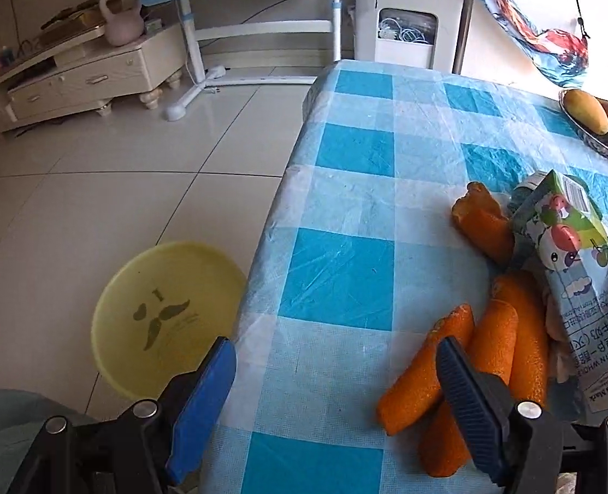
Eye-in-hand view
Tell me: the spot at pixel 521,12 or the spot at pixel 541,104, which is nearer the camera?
spot at pixel 541,104

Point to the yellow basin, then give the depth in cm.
166,315, 50.7 cm

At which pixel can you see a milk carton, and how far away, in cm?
592,304, 10.4 cm

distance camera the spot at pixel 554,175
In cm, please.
13.2

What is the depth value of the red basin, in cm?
No red basin in view.

